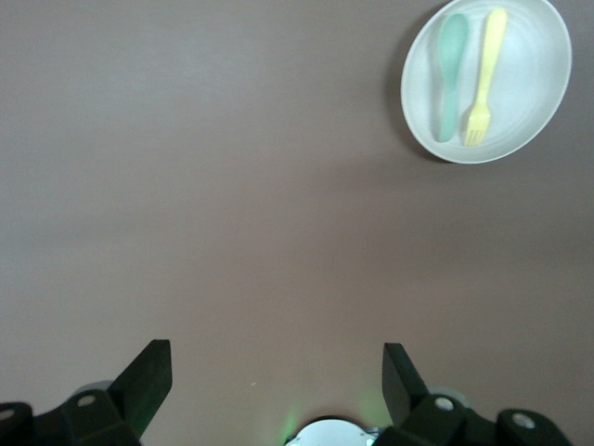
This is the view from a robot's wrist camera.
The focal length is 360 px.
horizontal and vertical TCP correction for the fork: Right by 9.5 inches and up by 6.9 inches.
fingers to the fork forward along the tool axis: 12.3 inches.
